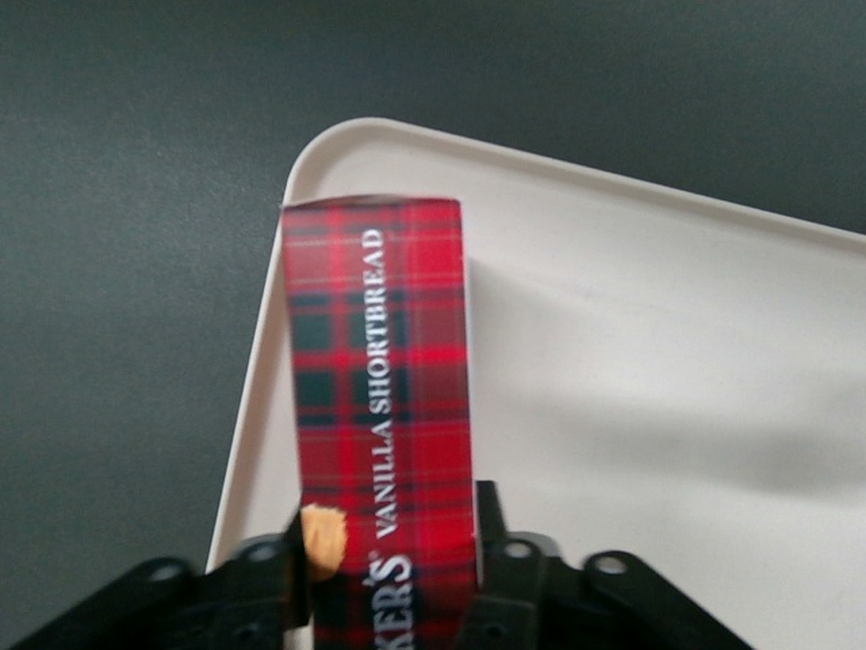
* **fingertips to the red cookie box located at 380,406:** 6.0 cm
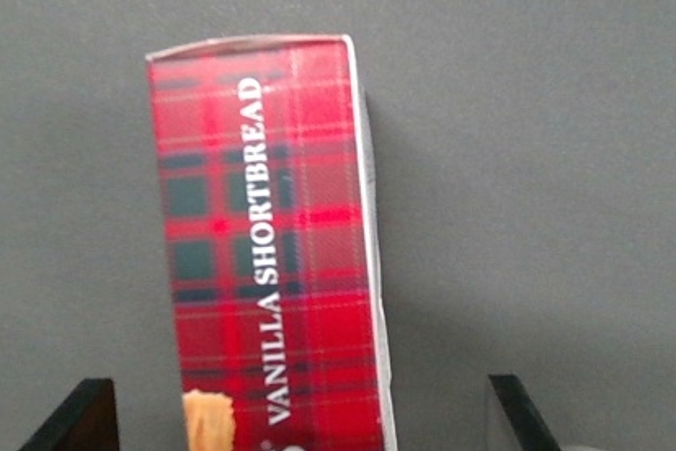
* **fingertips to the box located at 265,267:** 5.8 cm
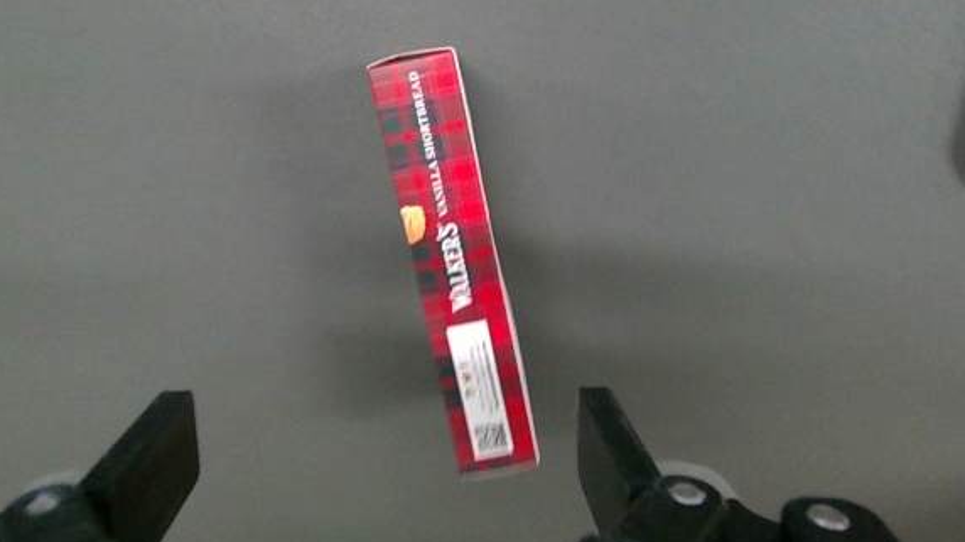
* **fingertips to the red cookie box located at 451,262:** 15.1 cm
